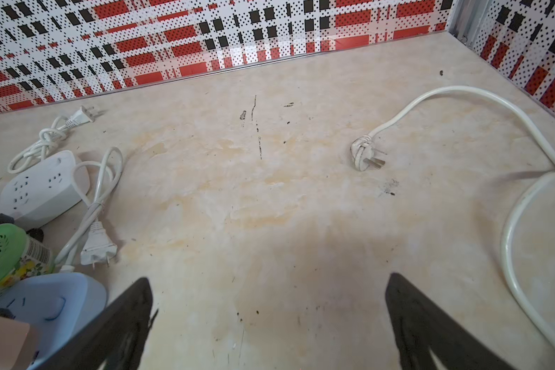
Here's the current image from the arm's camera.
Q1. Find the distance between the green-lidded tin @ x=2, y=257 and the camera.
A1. ~22.6 cm

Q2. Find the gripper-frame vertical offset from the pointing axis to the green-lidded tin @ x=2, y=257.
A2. Down by 9.5 cm

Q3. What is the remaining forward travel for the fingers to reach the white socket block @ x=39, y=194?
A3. ~19.3 cm

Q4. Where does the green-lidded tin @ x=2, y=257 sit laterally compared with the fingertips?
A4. Left by 25.0 cm

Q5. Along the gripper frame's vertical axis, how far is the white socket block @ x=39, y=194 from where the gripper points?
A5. Down by 9.1 cm

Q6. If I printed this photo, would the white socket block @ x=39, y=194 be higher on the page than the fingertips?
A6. Yes

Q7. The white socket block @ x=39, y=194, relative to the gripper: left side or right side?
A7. Left

